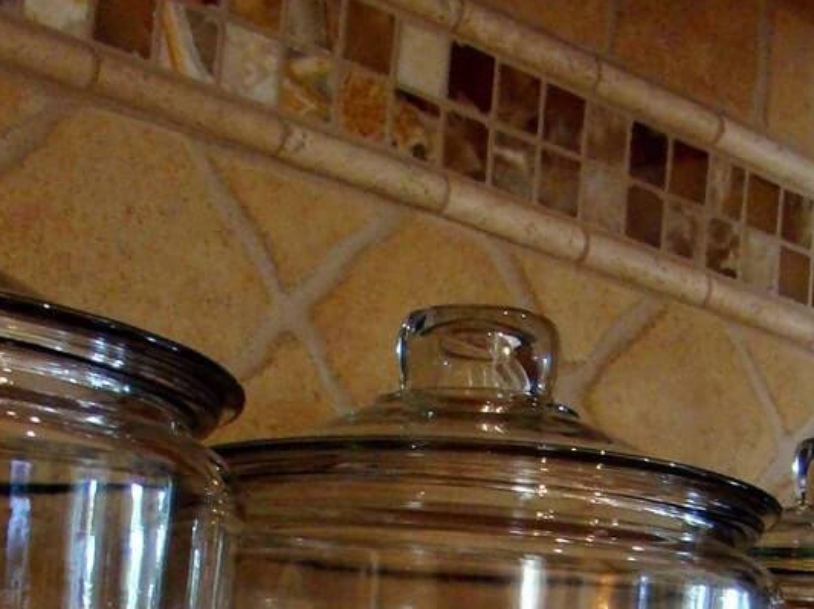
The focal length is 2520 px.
[request] Please give distance of the beige wall tile at pixel [122, 234] from the glass jar lid at pixel [503, 443].
[reply] ~16.5 cm.
[request] The beige wall tile at pixel [122, 234] or the glass jar lid at pixel [503, 443]: which one is farther away from the camera?
[reply] The beige wall tile.
[request] Tell me the actual length of the glass jar lid at pixel [503, 443].
[reply] ~14.4 cm.
[request] Looking at this picture, how long is the lid knob at pixel [478, 351]?
[reply] ~4.4 cm.
